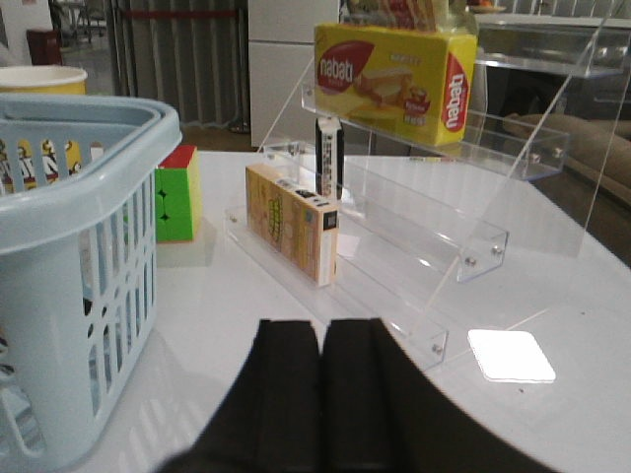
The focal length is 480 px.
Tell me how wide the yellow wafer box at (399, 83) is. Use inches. approx. 3.8 in
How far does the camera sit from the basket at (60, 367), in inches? approx. 10.2 in
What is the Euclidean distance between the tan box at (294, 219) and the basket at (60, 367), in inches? approx. 10.8 in
